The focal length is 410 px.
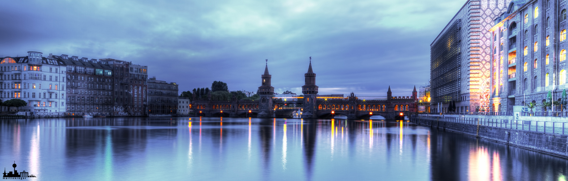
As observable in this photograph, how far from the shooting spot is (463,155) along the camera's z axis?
1203 inches

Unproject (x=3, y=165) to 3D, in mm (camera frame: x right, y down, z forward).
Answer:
(-16573, 4423, 24203)

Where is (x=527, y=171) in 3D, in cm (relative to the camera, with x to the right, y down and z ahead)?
(1356, 451, 2283)

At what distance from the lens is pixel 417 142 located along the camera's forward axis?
41625 millimetres

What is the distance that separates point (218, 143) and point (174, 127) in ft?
109

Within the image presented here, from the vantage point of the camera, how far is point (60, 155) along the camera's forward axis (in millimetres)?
28312

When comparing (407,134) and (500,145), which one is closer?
(500,145)

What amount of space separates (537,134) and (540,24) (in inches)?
1195

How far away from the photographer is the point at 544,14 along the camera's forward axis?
53812 millimetres

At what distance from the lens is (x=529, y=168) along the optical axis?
23.8 metres

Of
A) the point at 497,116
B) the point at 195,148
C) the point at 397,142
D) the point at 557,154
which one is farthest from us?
the point at 497,116

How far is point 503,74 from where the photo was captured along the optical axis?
68938mm

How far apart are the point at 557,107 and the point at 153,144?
155ft

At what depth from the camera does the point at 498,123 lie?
1745 inches

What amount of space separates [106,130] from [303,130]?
29.2 m

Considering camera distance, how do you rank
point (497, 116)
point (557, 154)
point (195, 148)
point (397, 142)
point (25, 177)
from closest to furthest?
point (25, 177)
point (557, 154)
point (195, 148)
point (397, 142)
point (497, 116)

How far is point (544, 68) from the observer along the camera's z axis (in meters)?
53.9

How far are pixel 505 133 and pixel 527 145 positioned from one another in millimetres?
5105

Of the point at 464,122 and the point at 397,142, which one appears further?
the point at 464,122

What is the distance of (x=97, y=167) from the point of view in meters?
23.1

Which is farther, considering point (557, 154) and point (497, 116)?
point (497, 116)

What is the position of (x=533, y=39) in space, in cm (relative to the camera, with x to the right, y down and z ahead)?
(3462, -703, 5684)

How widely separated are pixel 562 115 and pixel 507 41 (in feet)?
90.7
